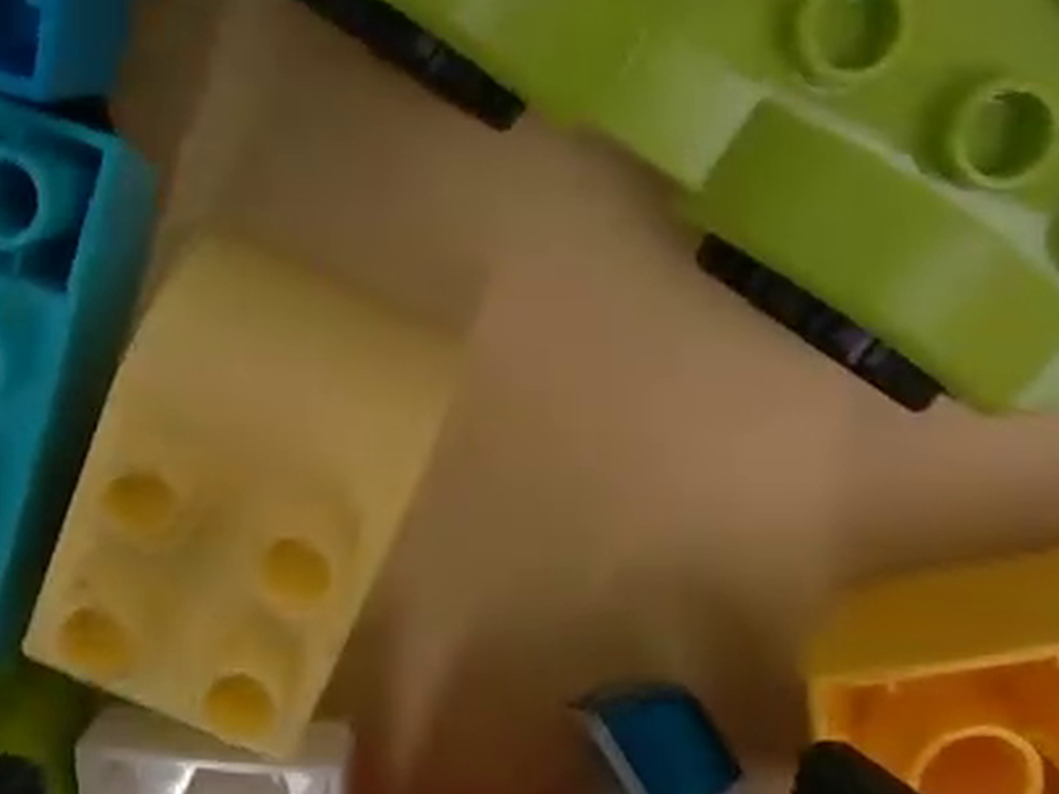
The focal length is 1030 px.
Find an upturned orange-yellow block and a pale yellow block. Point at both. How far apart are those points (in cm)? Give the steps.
Upturned orange-yellow block: pixel (1041, 716), depth ≈ 11.0 cm
Pale yellow block: pixel (258, 457), depth ≈ 10.5 cm
Offset in the image plane ≈ 8.9 cm
Depth offset = 11.0 - 10.5 = 0.5 cm
Distance = sqrt(offset in the image plane^2 + depth offset^2) = sqrt(8.9^2 + 0.5^2) = 8.9 cm
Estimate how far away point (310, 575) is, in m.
0.108
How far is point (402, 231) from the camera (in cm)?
11.7
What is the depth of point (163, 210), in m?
0.119
